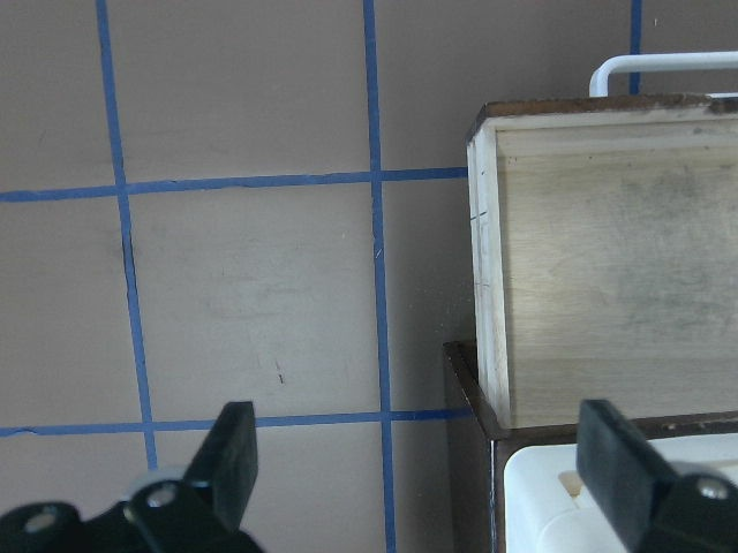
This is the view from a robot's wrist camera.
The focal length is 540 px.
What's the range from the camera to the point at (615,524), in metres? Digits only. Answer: 0.120
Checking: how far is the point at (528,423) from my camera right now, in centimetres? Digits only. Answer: 39.9
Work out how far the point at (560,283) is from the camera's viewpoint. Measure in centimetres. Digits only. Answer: 39.8
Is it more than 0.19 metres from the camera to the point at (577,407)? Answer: yep
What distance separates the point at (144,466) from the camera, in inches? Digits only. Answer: 21.5
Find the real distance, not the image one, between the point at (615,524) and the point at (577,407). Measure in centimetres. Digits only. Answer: 29.7
